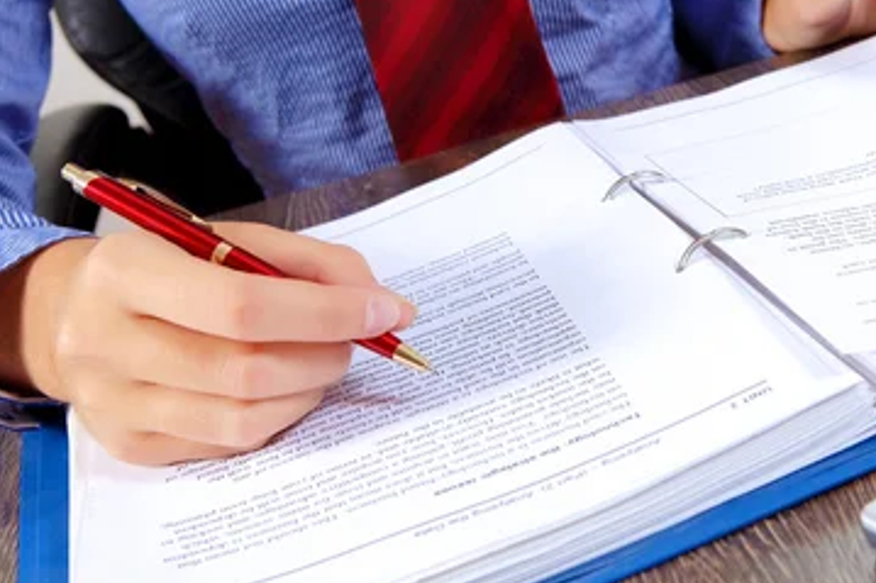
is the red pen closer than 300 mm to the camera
no
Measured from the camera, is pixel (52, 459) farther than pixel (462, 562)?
yes
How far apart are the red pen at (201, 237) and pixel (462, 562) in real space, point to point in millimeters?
148
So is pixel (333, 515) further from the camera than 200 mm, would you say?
yes
